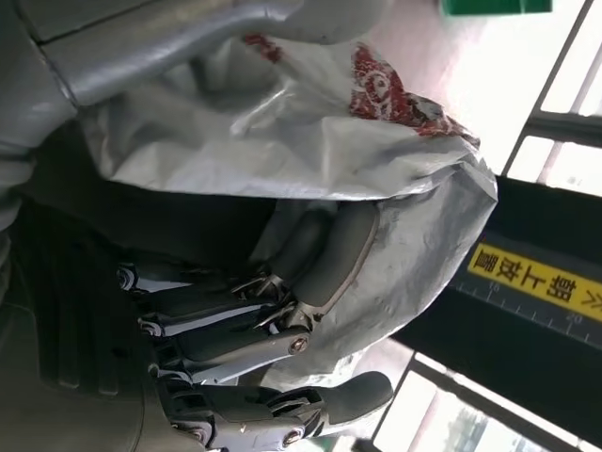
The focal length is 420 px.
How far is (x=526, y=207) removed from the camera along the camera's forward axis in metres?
0.316

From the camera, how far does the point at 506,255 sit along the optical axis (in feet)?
1.011

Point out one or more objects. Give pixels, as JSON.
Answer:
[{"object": "parcel", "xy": [294, 141]}]

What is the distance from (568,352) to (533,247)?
0.244 feet

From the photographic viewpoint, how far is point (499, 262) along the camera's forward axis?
0.309 meters

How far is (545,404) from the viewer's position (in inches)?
10.33

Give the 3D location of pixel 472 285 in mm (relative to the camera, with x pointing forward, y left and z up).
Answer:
(311, -127, -44)

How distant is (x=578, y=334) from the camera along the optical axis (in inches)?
10.57

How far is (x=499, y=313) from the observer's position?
0.967ft

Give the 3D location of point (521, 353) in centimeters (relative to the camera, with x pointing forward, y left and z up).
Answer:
(27.9, -14.7, -8.5)

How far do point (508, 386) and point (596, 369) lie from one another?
0.171 feet

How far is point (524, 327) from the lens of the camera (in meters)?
0.285

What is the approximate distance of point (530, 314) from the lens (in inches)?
11.24
